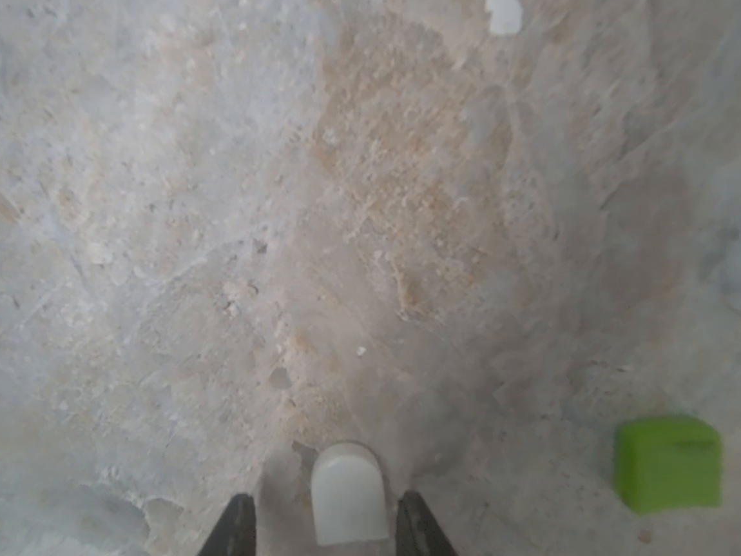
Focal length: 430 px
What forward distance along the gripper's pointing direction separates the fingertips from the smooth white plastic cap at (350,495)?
Approximately 6 millimetres.
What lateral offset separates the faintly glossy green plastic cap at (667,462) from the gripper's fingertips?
Looks like 74 millimetres to the right.
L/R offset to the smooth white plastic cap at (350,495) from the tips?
Roughly 5 millimetres to the right for the smooth white plastic cap at (350,495).
